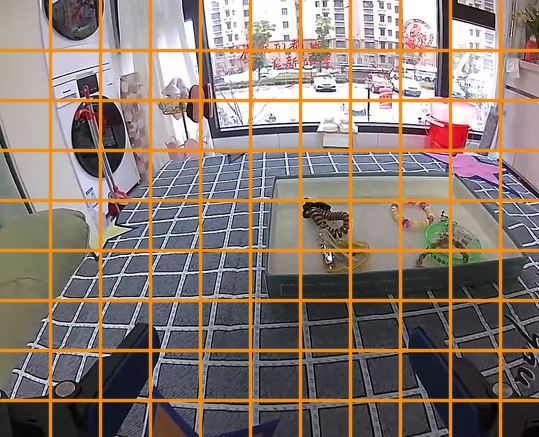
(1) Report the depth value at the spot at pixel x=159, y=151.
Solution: 189cm
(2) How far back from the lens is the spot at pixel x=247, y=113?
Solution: 211cm
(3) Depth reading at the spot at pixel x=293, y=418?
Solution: 21cm
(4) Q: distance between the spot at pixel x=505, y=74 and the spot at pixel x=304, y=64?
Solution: 149cm
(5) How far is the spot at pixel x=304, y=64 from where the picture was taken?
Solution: 188cm
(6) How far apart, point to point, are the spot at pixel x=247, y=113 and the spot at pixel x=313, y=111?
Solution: 48cm
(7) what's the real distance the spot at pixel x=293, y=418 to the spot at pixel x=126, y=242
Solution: 40cm
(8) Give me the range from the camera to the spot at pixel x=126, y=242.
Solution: 48cm
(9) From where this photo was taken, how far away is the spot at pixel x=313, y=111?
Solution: 204cm
